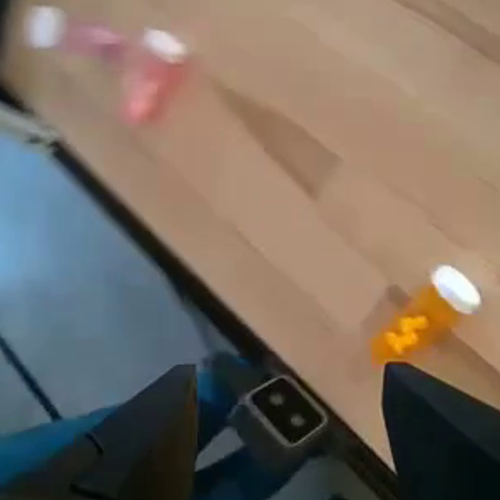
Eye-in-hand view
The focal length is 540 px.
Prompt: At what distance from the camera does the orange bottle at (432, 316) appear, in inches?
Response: 11.5in.

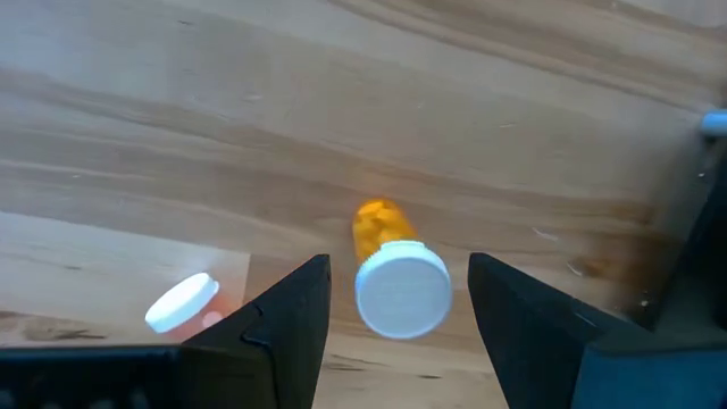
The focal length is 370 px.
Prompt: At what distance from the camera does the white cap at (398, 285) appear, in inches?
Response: 3.8in.

